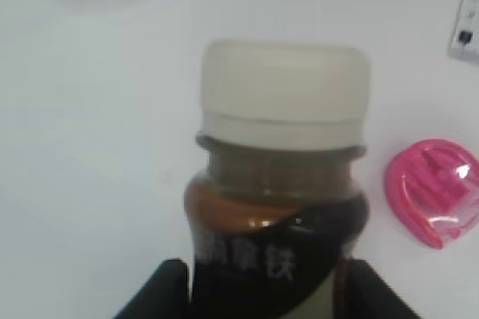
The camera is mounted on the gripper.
### If a robot that mixes up left and right were told to grab the one on the right in this view, which of the brown coffee bottle @ [280, 232] or the pink sharpener @ [441, 192] would it grab?
1) the brown coffee bottle
2) the pink sharpener
1)

### Does the pink sharpener @ [441, 192] appear somewhere other than right of the photo's centre?
1) no
2) yes
1)

### Would the pink sharpener @ [441, 192] need a longer hook than the brown coffee bottle @ [280, 232] to pull it in to the camera?
1) no
2) yes
2)

